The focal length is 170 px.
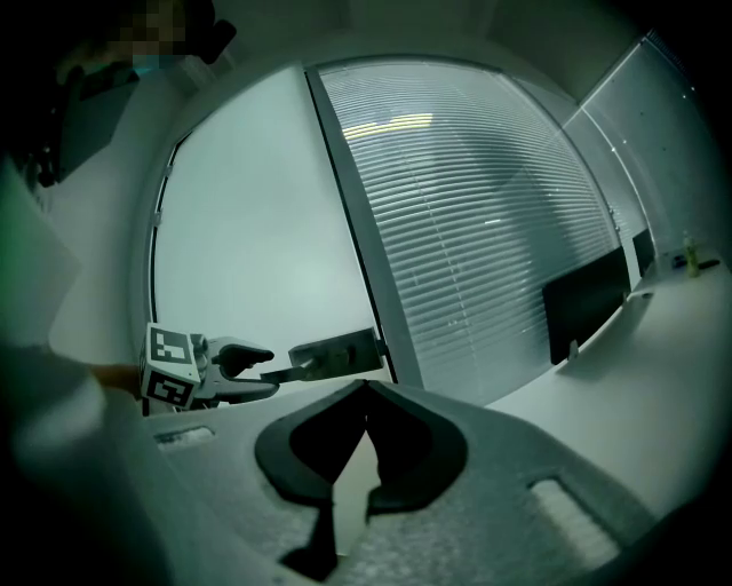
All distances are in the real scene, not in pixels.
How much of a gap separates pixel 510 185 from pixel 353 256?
54.6 centimetres

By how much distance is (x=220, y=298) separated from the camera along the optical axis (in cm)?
40.3

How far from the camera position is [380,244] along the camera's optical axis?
15.03 inches

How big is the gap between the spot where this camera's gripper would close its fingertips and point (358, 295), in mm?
288

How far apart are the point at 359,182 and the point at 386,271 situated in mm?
242

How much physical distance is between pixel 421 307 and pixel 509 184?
49.6 cm

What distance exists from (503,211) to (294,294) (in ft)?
2.028

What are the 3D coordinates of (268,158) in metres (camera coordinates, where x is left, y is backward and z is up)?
(0.317, -0.427, 0.427)

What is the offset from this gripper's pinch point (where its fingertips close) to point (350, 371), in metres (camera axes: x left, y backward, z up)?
(0.021, -0.173, -0.084)

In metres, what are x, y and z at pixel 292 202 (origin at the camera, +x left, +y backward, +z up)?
(0.201, -0.412, 0.240)

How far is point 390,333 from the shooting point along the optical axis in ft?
1.189

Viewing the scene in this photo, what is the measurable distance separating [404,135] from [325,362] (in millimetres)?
654

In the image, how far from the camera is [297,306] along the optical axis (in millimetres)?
392

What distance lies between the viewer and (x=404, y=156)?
417 millimetres

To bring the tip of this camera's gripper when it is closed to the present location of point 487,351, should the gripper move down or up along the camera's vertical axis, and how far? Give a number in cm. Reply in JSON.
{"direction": "down", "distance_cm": 9.9}

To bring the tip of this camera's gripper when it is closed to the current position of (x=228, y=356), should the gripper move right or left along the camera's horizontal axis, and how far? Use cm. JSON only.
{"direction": "left", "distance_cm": 20.5}

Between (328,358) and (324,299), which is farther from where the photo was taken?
(324,299)

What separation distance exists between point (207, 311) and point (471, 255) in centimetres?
75.2

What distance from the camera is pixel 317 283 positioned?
0.395 metres

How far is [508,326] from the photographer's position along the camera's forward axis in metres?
0.369

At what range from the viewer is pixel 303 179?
0.416m

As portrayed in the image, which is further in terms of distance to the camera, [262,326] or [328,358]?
[262,326]

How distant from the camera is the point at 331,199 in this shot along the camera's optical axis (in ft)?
1.345

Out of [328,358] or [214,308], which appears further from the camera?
[214,308]

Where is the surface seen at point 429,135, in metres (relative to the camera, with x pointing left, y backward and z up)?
(-0.200, -0.421, 0.499)
